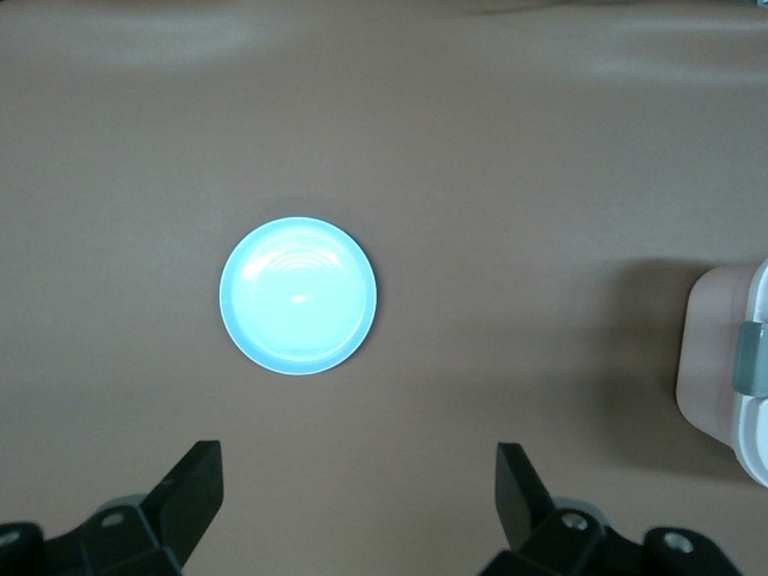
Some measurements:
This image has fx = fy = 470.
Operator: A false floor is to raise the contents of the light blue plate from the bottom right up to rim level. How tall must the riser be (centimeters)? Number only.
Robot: 1.2
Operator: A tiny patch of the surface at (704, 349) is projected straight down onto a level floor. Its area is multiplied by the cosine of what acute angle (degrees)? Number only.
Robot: 82
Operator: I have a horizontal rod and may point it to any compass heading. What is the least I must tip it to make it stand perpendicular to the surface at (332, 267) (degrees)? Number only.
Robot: 87
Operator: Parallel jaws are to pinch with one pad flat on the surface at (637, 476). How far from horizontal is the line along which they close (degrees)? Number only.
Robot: 90
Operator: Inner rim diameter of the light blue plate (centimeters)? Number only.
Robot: 17.4
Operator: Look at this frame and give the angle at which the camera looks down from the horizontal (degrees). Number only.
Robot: 89
